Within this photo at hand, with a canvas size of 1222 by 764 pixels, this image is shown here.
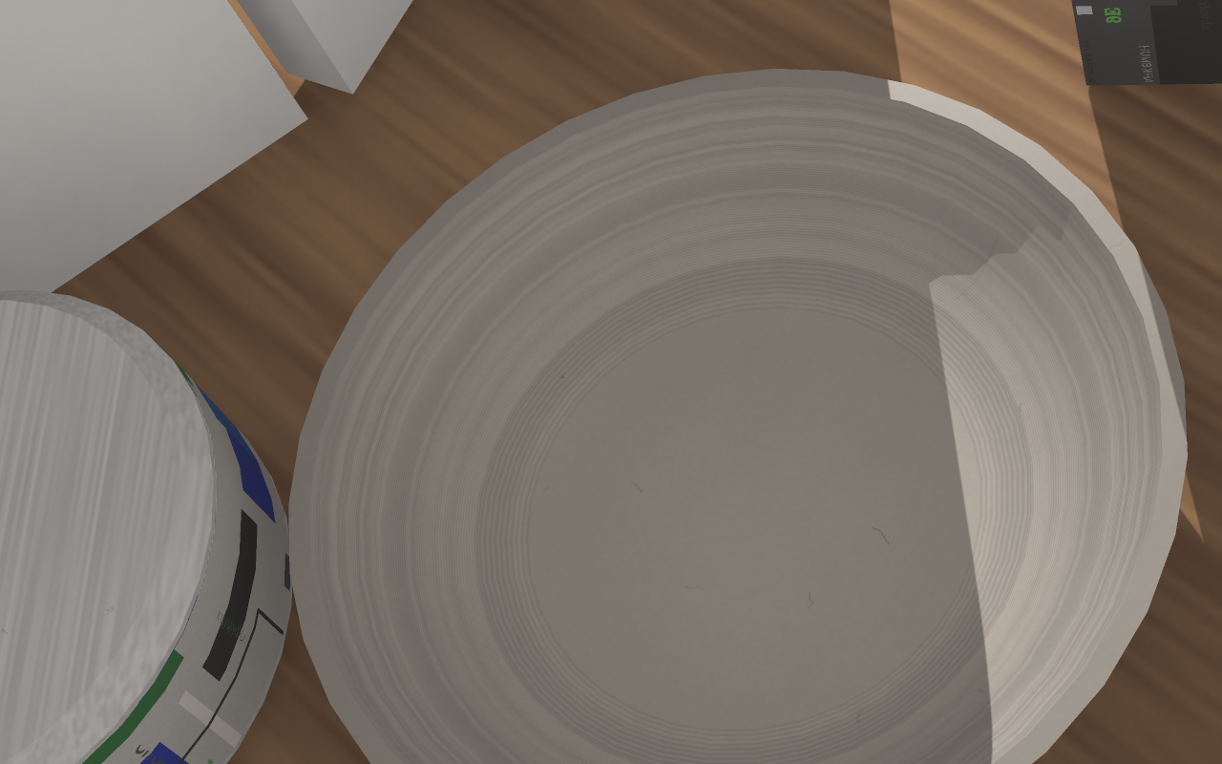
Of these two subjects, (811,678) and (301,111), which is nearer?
(811,678)

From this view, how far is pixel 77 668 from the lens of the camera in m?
0.291

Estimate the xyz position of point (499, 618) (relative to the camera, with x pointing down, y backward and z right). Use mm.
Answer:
(33, -310, -15)

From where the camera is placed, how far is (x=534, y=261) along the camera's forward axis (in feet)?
1.075

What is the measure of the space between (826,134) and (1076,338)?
0.048m

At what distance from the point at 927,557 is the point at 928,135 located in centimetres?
5.9

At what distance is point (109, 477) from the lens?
30.4 cm

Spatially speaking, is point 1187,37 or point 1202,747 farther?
point 1187,37

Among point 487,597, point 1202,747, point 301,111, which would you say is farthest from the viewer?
point 301,111

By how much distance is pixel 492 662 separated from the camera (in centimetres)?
30.5

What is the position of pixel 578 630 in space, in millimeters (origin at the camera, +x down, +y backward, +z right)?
(34, -308, -5)

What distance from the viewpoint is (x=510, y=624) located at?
0.310 metres

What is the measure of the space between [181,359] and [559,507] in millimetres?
75

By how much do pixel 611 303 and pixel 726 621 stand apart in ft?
0.176

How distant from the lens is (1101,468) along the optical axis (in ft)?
0.942

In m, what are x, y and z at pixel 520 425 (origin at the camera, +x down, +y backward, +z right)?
(0.006, -0.324, -0.013)

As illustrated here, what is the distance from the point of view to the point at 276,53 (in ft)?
1.210

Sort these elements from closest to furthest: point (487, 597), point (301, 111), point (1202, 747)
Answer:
point (1202, 747) < point (487, 597) < point (301, 111)

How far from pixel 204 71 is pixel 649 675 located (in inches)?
4.87

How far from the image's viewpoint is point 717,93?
0.320m

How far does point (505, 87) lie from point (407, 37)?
2.3 cm

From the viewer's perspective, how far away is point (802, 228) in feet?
1.060
